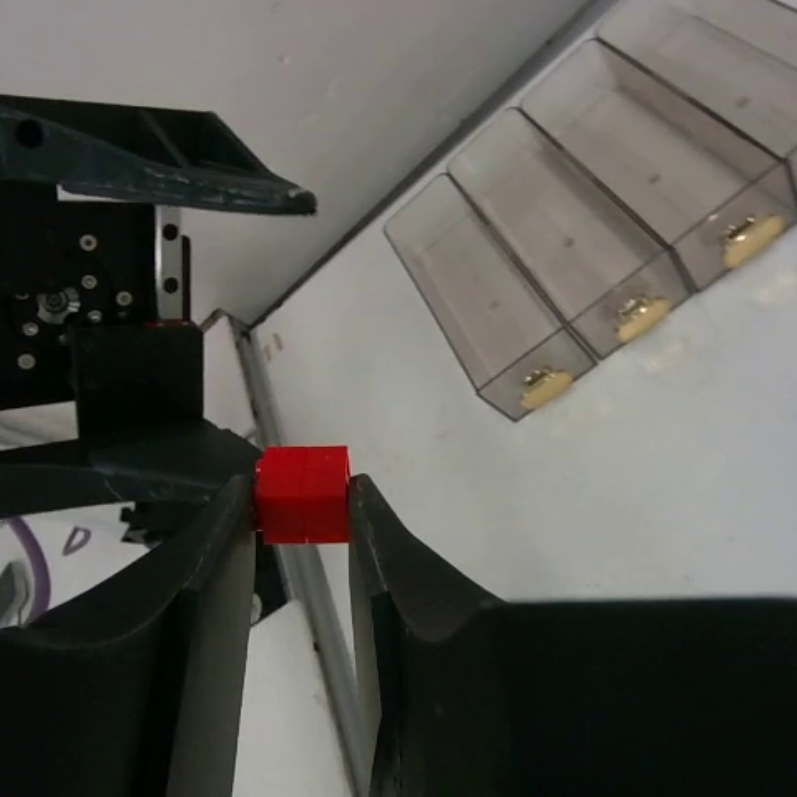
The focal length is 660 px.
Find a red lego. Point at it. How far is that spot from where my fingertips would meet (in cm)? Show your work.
Where the fingertips would meet: at (303, 488), depth ~ 14.9 cm
Red lego: at (303, 482), depth ~ 14.5 cm
Ahead = object depth - fingertip depth = 14.5 - 14.9 = -0.4 cm
Right of the fingertips ~ 0.0 cm
Down from the fingertips ~ -0.2 cm
Straight-line distance = sqrt(ahead**2 + right**2 + down**2) = sqrt((-0.4)**2 + 0.0**2 + (-0.2)**2) = 0.4 cm
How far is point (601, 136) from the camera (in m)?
0.57
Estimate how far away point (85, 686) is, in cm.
4.7
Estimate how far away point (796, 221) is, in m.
0.44
